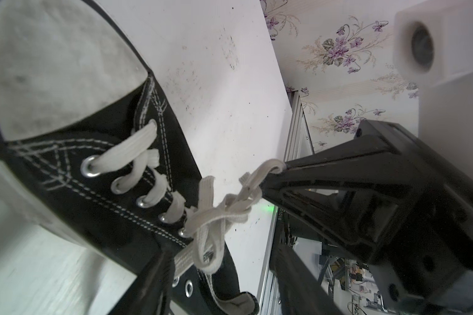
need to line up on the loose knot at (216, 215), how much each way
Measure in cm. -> left: 0.6 cm; up: 0.4 cm
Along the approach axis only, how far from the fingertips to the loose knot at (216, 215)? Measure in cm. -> about 1.9 cm
